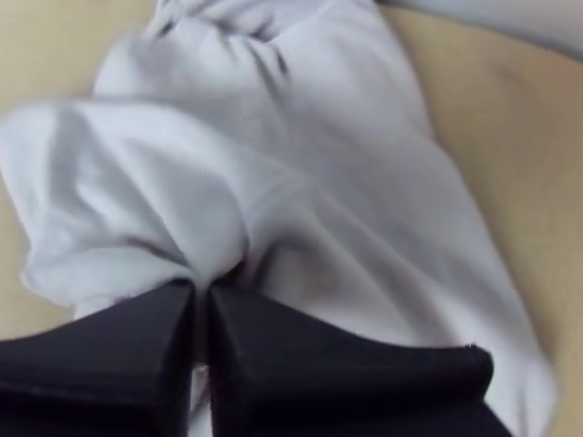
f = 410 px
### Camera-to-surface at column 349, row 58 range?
0.21 m.

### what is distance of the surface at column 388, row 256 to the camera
0.18 m.

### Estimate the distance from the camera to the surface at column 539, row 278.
0.22 m.

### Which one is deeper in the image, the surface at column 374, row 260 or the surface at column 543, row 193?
The surface at column 543, row 193.

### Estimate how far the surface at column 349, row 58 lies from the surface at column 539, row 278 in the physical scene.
0.18 m.

